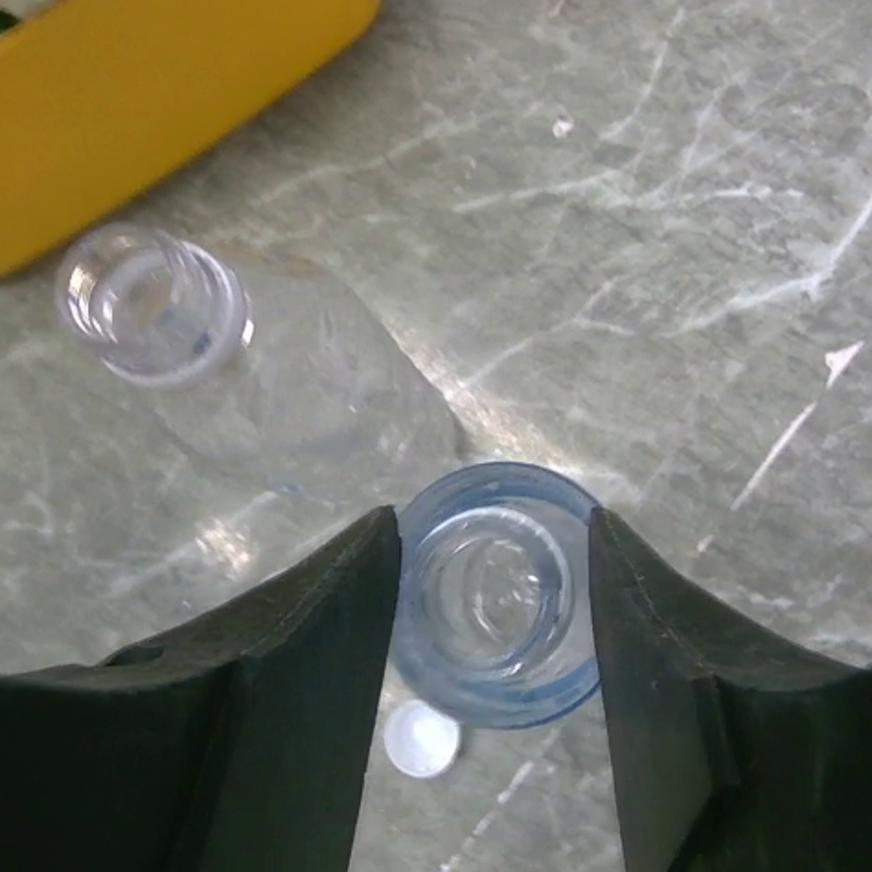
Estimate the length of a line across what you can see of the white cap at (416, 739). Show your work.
Real span ≈ 3.4 cm
Opposite edges: (387, 722), (454, 761)
Apparent span = √((454 − 387)² + (761 − 722)²) = 78 px
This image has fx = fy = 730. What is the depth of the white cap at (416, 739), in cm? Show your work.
Distance = focal length × real span ÷ apparent span = 730 × 3.4 ÷ 78 = 31.8 cm
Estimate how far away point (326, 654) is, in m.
0.096
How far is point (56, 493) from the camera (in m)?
0.349
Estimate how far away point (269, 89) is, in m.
0.356
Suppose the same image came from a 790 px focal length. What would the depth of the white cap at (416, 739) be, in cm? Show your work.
Distance = focal length × real span ÷ apparent span = 790 × 3.4 ÷ 78 = 34.4 cm
